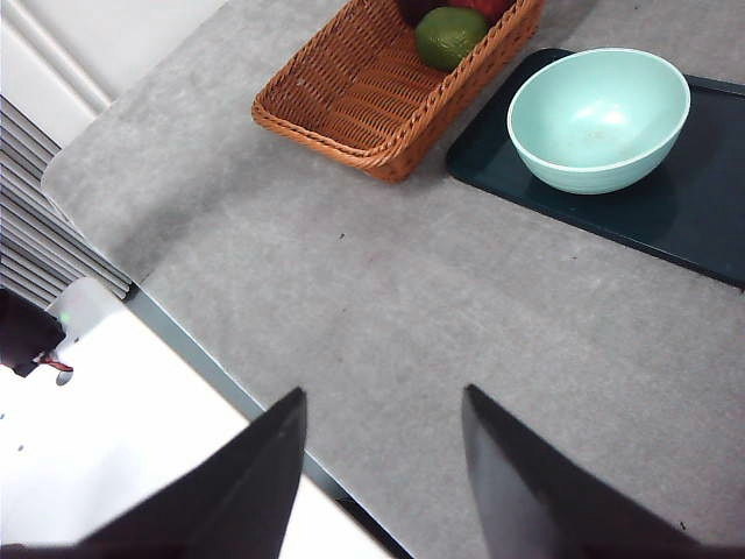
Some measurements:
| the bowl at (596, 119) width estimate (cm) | 11.8 |
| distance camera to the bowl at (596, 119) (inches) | 16.6 |
